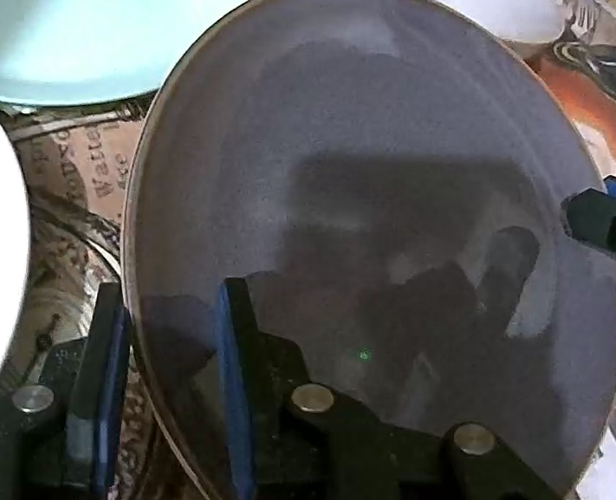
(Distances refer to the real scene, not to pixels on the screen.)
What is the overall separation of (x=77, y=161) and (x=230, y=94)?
69 millimetres

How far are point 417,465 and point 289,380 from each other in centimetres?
2.8

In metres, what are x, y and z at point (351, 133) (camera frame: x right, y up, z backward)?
(0.015, 0.038, -0.175)

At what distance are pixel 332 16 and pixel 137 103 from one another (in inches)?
3.43

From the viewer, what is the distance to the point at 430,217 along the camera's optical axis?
0.188 m

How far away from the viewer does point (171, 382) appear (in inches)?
4.49

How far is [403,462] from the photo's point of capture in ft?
0.263

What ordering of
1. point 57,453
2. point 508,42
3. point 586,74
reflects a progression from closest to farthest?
point 57,453
point 508,42
point 586,74

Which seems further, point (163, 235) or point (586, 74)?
point (586, 74)

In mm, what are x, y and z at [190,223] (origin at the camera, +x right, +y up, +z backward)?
(-30, 7, -135)

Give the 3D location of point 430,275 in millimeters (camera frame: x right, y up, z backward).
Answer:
(42, -9, -182)

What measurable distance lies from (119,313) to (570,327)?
0.556 ft

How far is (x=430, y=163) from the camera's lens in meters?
0.191

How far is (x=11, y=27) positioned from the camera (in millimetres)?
199

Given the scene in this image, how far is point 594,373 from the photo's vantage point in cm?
18.2

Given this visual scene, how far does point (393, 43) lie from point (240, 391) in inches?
5.57

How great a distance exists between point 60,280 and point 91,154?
5.5cm

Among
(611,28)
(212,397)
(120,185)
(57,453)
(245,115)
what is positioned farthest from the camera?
(611,28)

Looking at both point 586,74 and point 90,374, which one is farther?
point 586,74

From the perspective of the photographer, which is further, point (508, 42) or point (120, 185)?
point (508, 42)

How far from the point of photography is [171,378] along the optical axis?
0.377ft

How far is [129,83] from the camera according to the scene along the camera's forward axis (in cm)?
19.6

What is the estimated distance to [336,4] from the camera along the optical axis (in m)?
0.167
